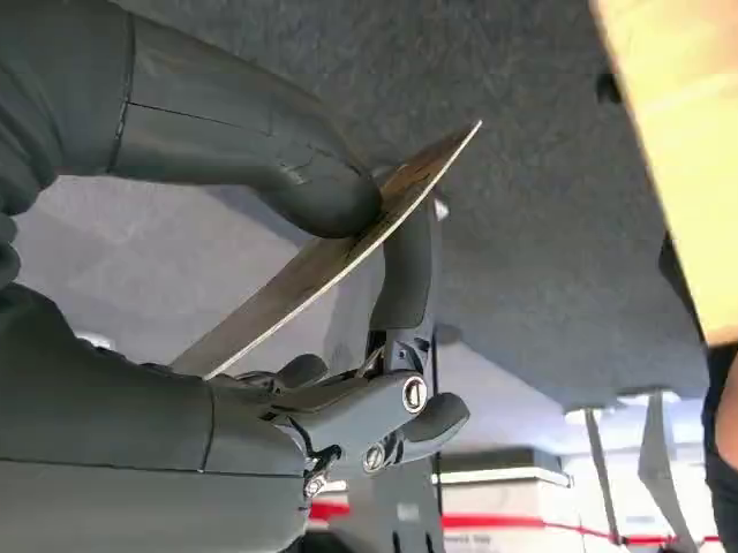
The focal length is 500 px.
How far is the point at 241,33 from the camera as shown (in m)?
1.029

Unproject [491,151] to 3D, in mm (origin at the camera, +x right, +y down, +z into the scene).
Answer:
(326, -332, 1334)

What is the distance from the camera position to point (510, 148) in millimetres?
1321

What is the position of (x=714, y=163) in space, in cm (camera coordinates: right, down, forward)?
(18.0, -5.9, 26.2)

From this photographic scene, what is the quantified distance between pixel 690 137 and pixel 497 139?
1.103 m

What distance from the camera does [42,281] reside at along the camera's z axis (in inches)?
85.28

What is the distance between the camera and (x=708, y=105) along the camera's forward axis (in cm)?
22.9

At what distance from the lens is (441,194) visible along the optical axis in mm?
1502

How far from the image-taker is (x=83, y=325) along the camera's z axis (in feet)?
8.595

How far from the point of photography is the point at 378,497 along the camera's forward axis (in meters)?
1.067

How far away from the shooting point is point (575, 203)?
5.010 feet

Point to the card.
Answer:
(330, 259)

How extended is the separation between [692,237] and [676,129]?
110mm
